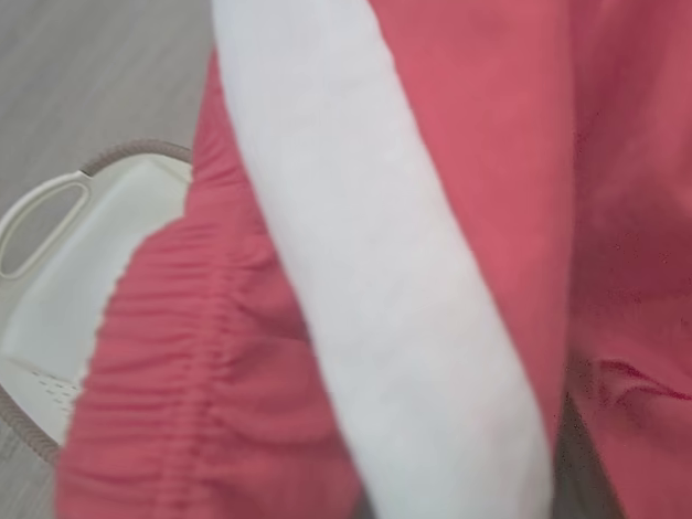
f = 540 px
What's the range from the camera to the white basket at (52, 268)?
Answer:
559 mm.
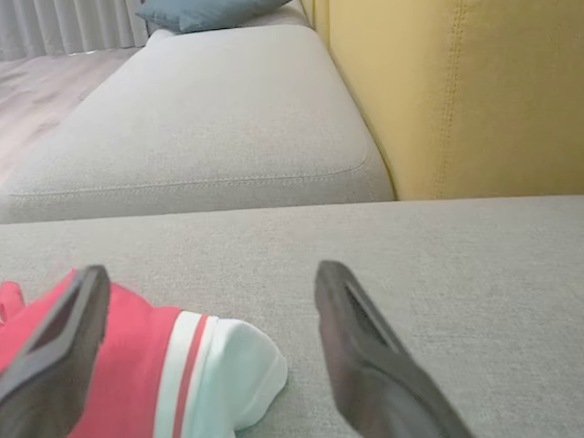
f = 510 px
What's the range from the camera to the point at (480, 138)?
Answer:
591 mm.
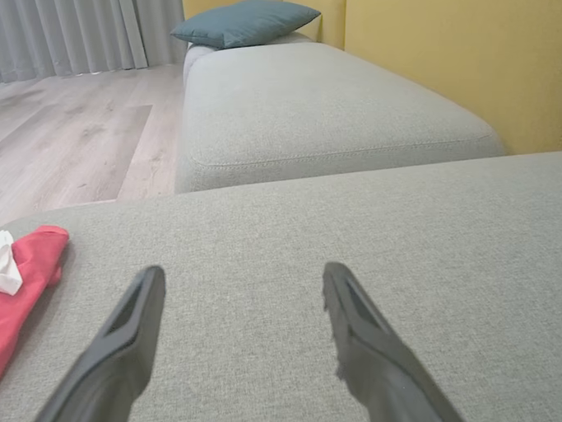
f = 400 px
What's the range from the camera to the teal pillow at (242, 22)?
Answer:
1652 mm.
